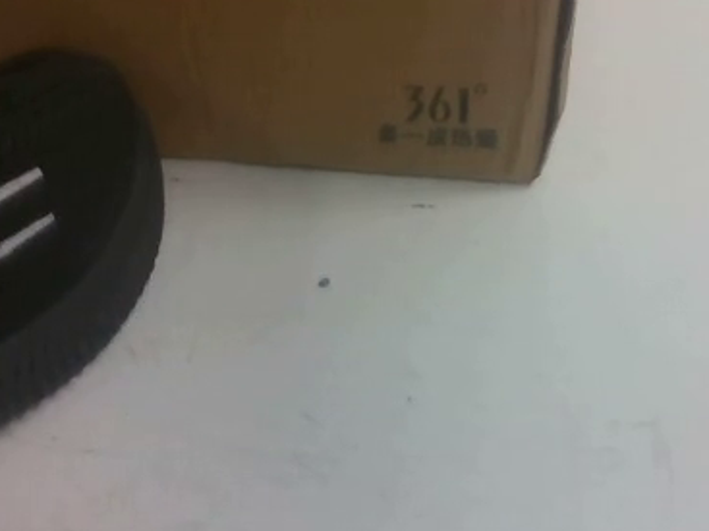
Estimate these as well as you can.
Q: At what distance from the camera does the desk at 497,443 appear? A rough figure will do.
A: 29 centimeters
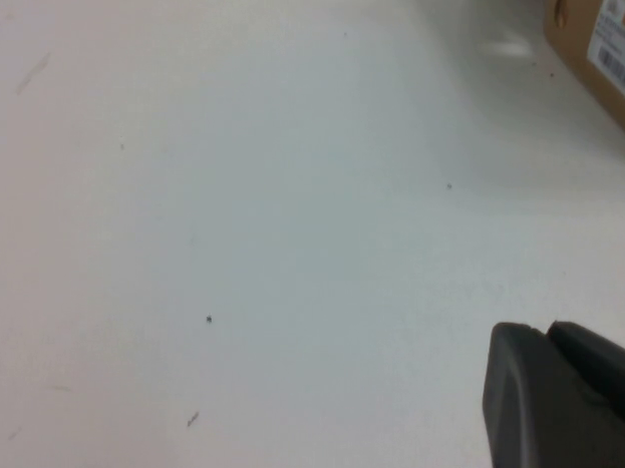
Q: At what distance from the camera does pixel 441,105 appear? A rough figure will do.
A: 44 centimeters
